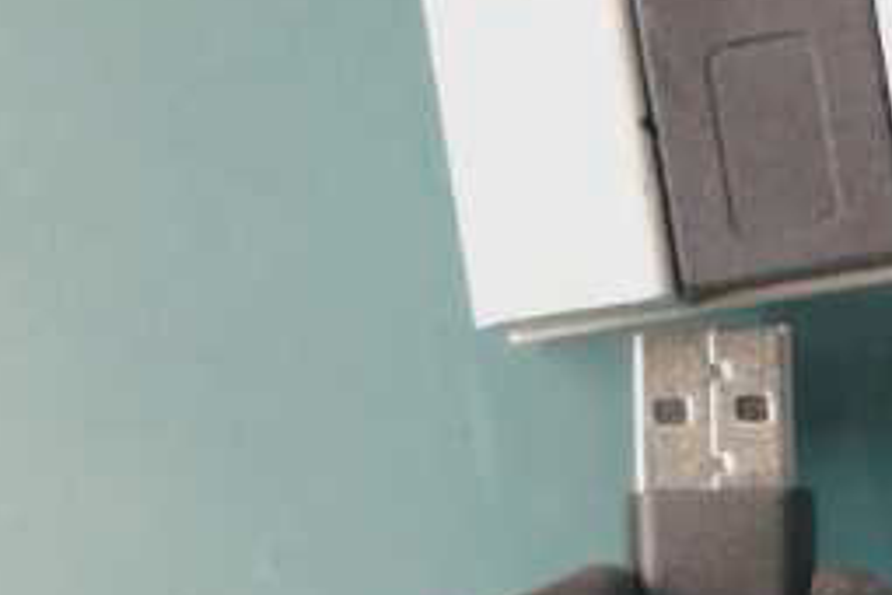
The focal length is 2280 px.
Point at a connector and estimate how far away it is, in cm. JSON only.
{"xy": [722, 516], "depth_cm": 16.4}
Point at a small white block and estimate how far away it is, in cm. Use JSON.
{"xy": [533, 43], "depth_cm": 14.9}
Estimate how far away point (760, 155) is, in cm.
14.9
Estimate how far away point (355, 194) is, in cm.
17.2
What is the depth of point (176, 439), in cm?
17.5
